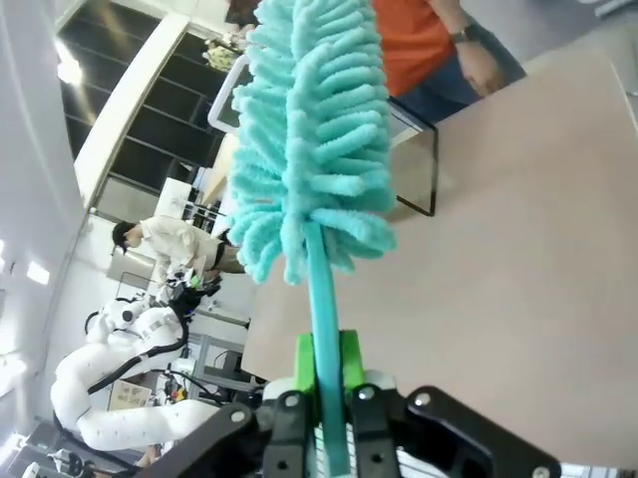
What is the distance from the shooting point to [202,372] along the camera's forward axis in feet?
7.72

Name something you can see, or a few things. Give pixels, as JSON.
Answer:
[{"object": "fluffy duster", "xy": [310, 129]}]

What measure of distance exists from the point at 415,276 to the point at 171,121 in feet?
22.48

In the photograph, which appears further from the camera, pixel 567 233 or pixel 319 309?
pixel 567 233

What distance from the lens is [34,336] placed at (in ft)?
12.68

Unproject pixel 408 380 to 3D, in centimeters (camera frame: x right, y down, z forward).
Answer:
(14.7, 22.5, 55.8)

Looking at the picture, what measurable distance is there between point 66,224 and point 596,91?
18.831ft

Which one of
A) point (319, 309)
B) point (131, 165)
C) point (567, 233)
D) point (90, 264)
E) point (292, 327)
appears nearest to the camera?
point (319, 309)

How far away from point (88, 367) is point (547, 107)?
1.20m

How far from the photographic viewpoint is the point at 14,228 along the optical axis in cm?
248.7

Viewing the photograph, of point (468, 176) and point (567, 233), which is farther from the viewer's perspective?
point (468, 176)

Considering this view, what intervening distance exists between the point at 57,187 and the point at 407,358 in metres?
4.41

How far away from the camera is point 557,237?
0.41 metres

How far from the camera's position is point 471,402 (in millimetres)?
440

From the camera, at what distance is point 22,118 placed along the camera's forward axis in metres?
1.92

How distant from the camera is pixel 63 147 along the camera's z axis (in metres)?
3.15

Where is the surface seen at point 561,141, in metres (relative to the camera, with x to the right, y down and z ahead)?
(0.357, -0.154, 0.433)

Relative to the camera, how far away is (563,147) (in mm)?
427
